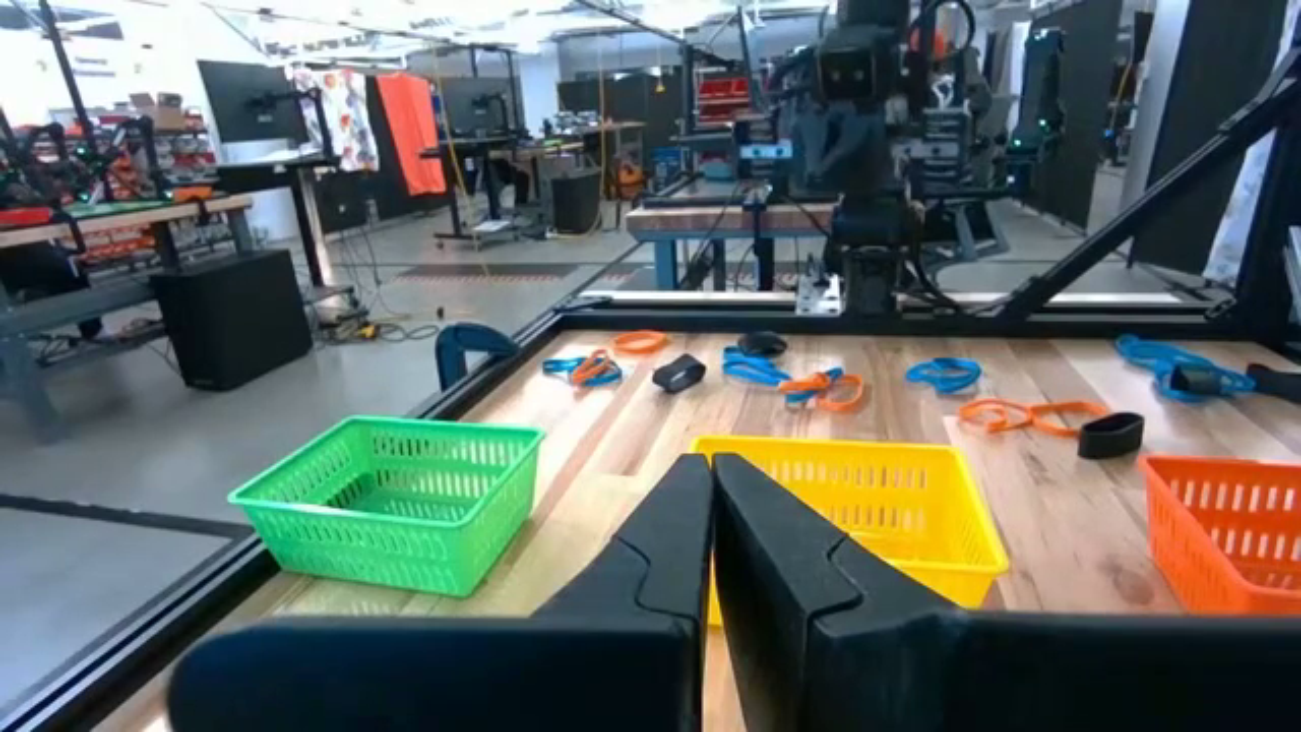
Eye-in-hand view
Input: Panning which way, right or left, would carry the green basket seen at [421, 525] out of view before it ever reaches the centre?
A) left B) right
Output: B
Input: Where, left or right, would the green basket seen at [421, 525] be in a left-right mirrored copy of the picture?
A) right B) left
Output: A
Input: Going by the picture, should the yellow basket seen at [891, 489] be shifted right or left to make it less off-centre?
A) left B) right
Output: A
